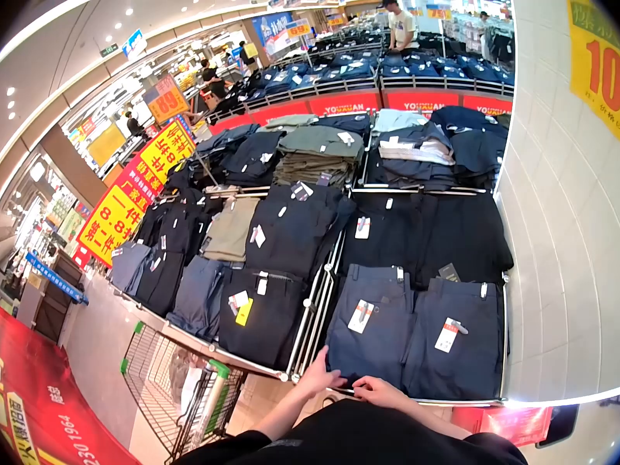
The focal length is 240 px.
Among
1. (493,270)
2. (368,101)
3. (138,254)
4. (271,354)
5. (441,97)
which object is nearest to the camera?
(493,270)

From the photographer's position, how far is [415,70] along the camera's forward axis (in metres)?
1.578

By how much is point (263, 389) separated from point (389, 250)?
1178mm

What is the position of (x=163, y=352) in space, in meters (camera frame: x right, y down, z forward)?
(-0.866, 0.688, 1.073)

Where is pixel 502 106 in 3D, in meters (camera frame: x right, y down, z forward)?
(1.633, -1.101, 1.315)

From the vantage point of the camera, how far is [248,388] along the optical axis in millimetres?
1277

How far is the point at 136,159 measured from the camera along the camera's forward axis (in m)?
1.341

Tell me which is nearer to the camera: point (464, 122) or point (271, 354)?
point (271, 354)

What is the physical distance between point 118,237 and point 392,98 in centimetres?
236.9

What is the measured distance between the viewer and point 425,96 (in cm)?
160.3

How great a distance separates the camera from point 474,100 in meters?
1.421

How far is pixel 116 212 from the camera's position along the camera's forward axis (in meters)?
1.217

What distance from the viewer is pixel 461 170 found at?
708 millimetres

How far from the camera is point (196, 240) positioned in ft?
3.603

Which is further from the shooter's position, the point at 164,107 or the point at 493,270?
the point at 164,107

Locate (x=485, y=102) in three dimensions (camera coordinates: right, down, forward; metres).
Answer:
(1.487, -1.130, 1.395)

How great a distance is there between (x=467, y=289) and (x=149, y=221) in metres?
1.648

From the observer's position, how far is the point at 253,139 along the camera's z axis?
1240 mm

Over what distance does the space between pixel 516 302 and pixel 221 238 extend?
114.6cm

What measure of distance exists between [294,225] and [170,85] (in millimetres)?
844

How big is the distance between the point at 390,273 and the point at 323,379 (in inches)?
14.87

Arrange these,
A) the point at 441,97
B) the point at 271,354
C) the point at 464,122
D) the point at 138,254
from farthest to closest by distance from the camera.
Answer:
the point at 441,97
the point at 138,254
the point at 464,122
the point at 271,354

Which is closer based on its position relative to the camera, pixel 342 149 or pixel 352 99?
pixel 342 149
